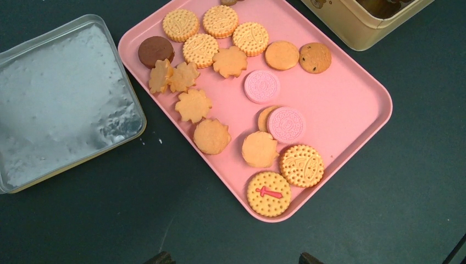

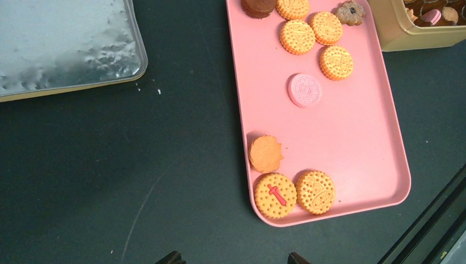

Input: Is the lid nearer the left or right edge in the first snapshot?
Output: left
